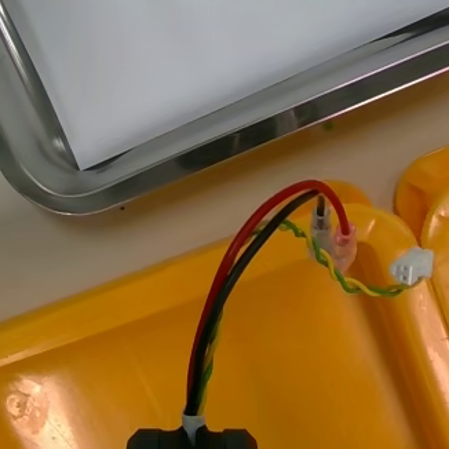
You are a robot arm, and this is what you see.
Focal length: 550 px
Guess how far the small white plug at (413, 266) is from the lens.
19.6 cm

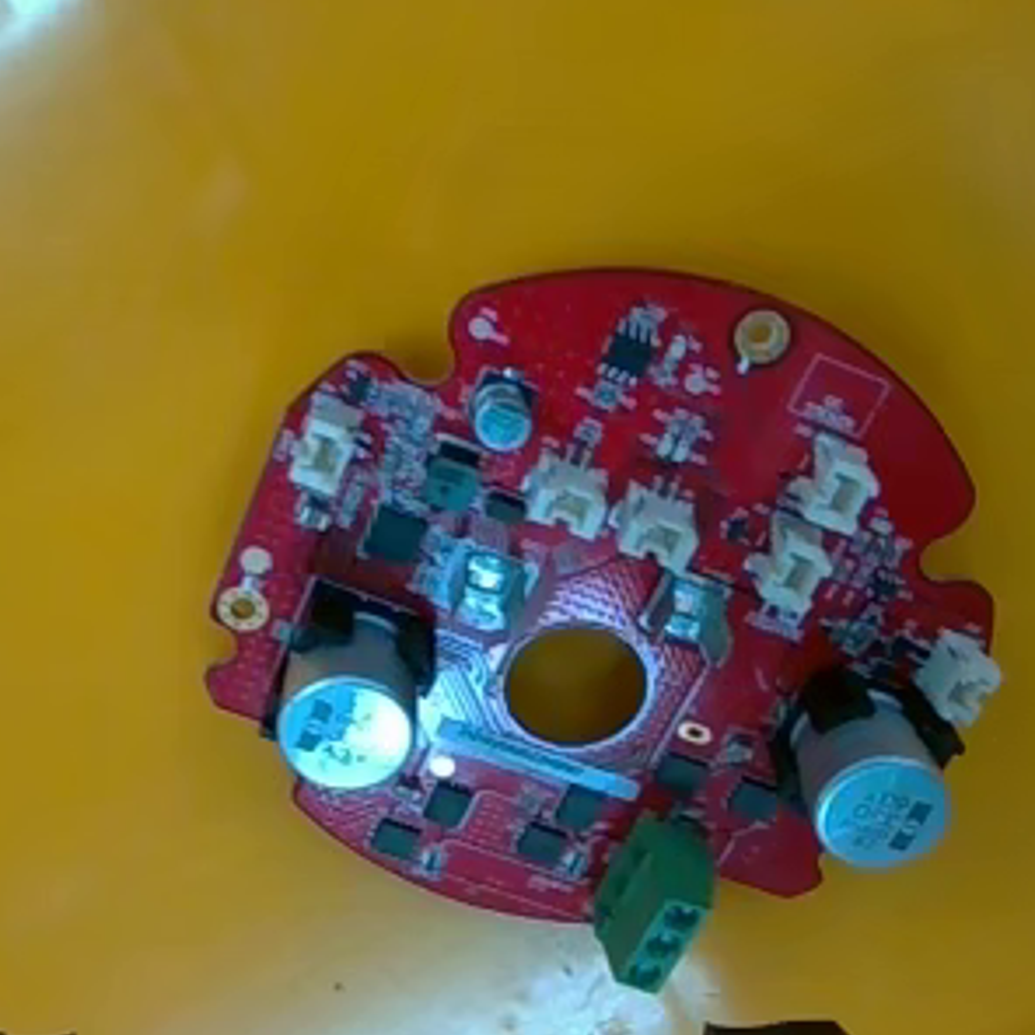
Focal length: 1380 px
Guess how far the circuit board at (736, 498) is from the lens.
16.0 cm

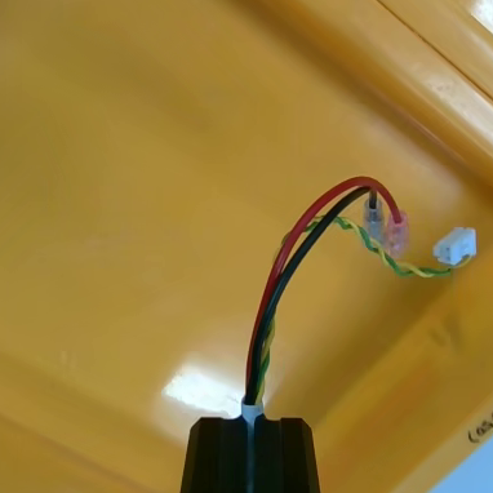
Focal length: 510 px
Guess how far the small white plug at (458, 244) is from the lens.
26.1 cm

